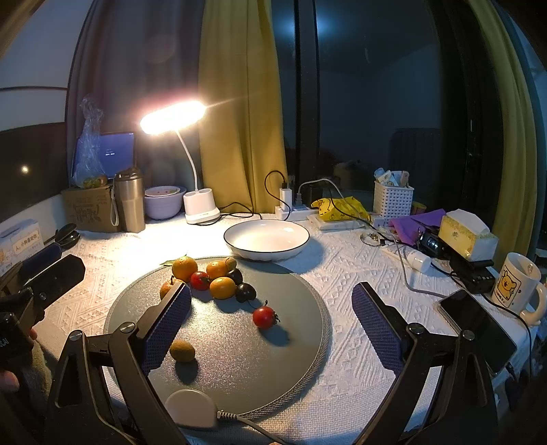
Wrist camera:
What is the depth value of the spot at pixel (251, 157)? 59.2 cm.
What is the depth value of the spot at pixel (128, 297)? 26.4 cm.
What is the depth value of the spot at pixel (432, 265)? 32.6 cm.
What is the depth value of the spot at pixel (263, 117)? 52.8 cm.
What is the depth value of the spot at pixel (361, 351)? 19.5 cm.
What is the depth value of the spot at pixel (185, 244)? 45.0 cm.
